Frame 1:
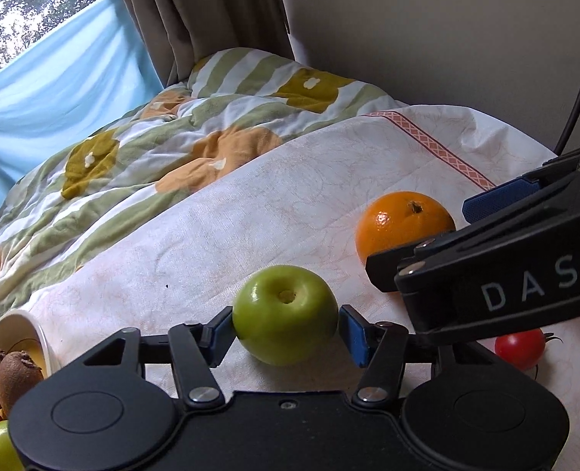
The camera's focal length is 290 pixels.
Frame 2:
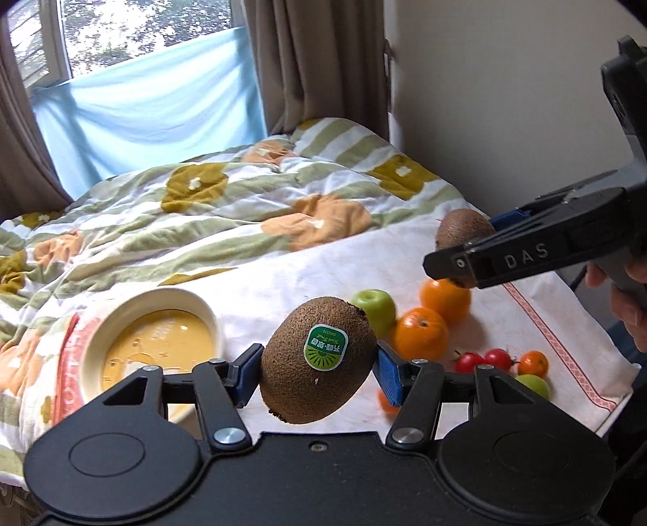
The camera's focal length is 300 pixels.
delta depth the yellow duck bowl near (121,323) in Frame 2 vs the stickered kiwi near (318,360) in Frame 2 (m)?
0.213 m

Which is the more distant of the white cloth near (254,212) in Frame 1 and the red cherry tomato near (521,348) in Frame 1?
the white cloth

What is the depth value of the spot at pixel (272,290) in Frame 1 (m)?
0.131 m

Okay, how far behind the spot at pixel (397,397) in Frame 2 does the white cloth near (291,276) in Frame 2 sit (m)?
0.298 m

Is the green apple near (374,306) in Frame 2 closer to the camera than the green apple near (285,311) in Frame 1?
no

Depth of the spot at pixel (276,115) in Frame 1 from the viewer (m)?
0.636 m

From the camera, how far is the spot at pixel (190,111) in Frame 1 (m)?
0.707 m

